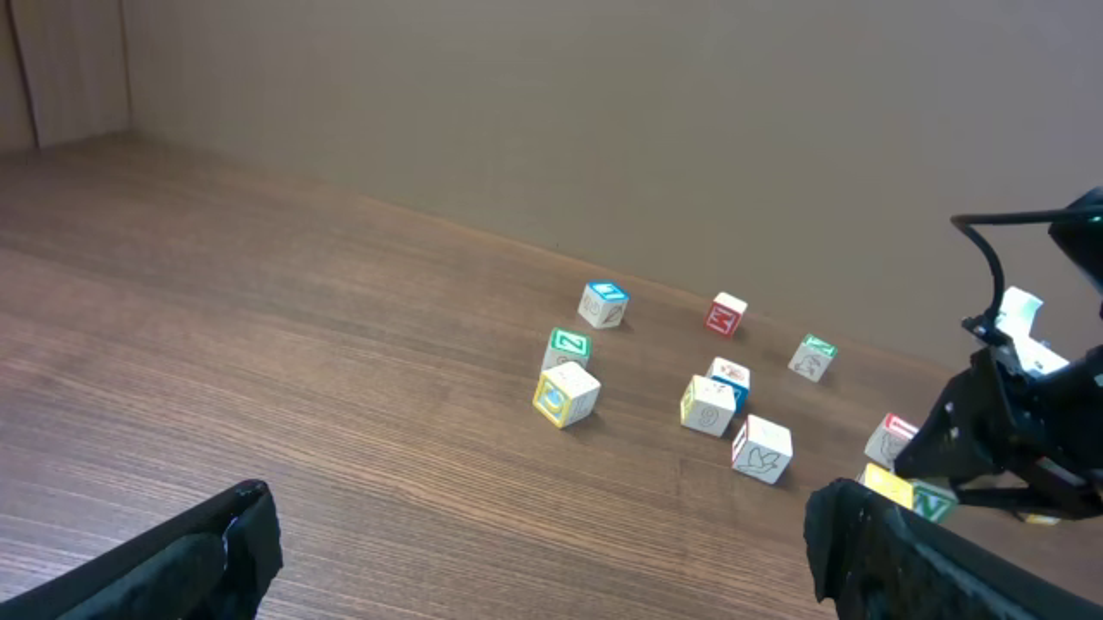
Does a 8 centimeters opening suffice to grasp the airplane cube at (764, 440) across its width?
Yes.
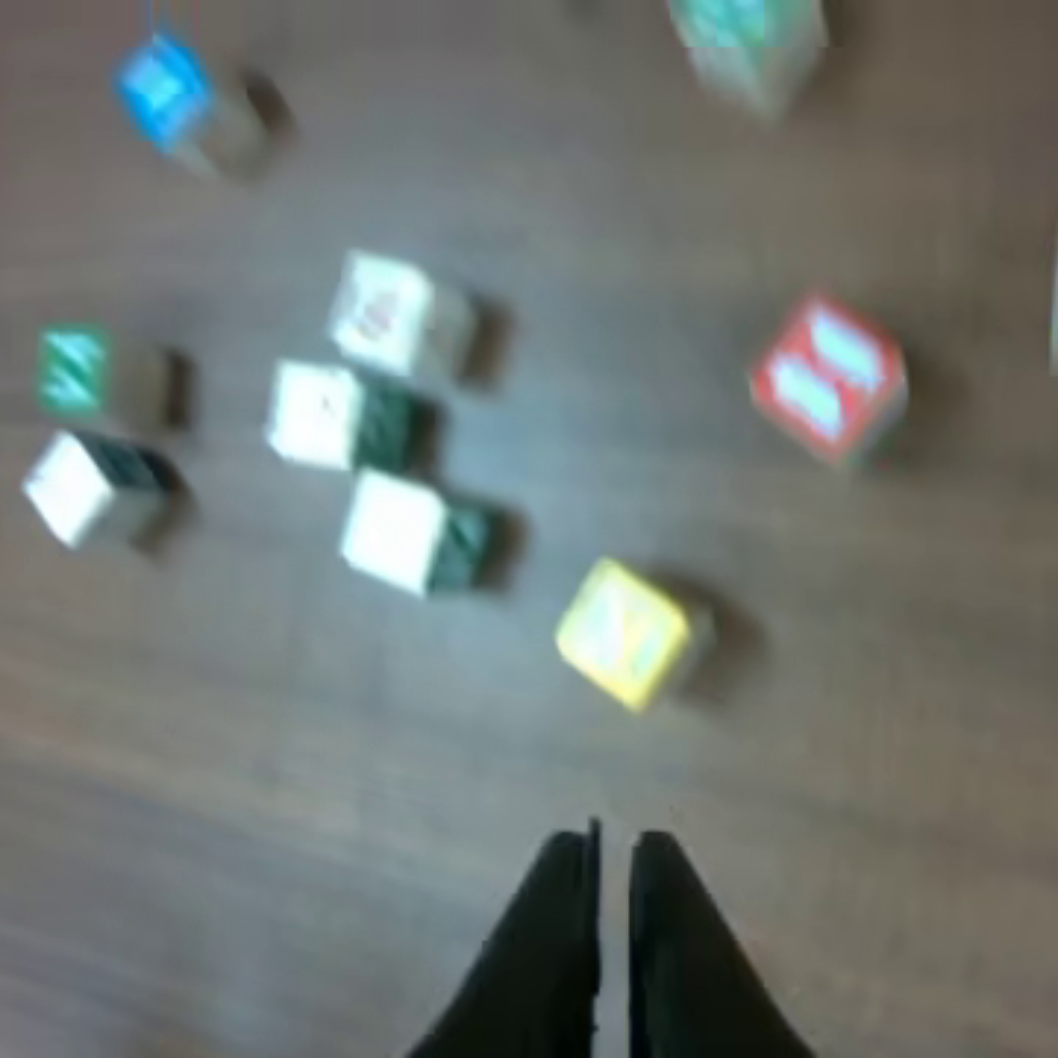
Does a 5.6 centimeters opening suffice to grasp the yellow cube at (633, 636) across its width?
Yes.
